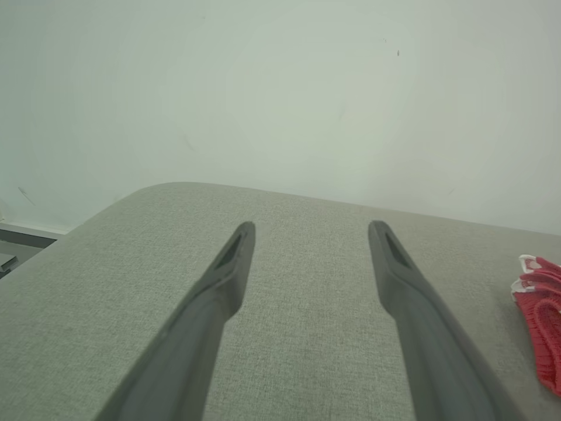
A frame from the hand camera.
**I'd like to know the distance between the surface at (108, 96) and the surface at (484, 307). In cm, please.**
74.4

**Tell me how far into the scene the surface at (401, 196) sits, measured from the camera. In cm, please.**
60.4

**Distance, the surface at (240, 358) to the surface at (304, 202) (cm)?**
27.5

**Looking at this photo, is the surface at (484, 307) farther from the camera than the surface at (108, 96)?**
No

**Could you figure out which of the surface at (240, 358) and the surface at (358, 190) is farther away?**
surface at (358, 190)

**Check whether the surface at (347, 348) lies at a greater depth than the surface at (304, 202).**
No

